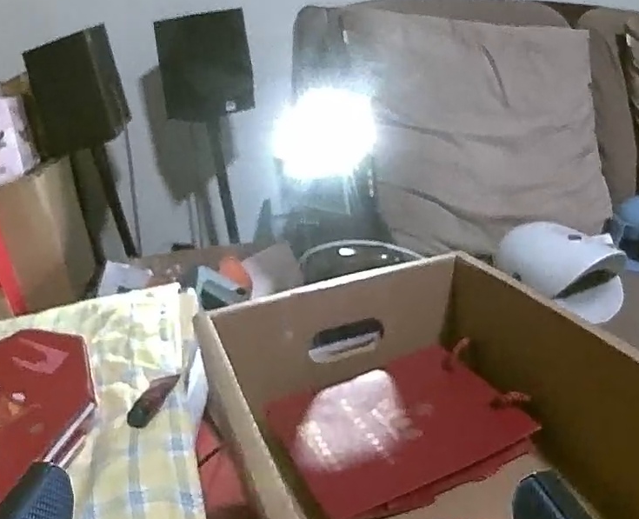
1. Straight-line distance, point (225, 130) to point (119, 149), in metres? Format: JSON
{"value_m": 0.267}
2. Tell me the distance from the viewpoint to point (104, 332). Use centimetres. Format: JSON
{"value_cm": 44.9}
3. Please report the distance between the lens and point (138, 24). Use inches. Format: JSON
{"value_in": 44.4}
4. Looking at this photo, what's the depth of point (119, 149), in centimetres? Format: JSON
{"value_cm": 123.3}
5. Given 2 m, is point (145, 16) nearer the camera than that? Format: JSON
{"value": true}
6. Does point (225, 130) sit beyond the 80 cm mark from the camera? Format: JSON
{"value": true}
